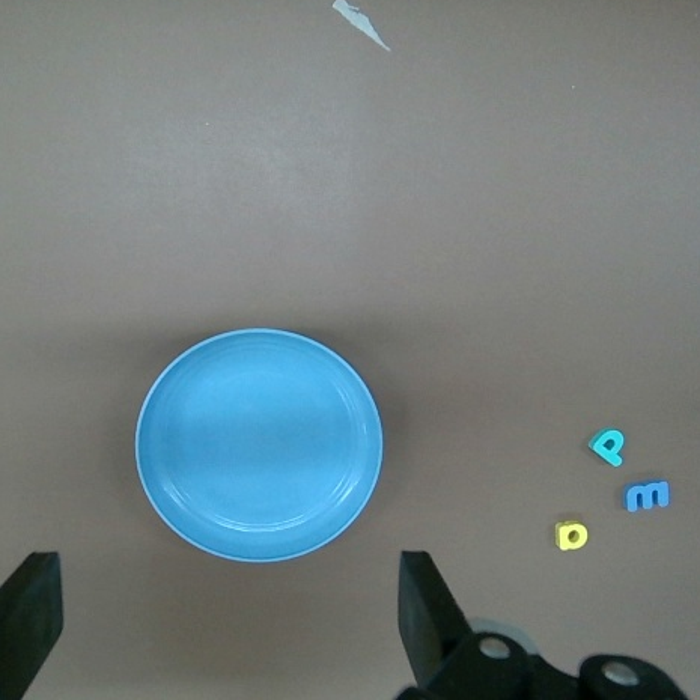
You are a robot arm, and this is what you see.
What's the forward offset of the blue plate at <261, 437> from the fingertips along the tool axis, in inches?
12.5
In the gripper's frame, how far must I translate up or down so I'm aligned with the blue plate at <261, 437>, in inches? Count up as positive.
-1.7
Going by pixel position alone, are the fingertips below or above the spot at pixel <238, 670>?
above
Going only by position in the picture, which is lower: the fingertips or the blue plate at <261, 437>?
the fingertips
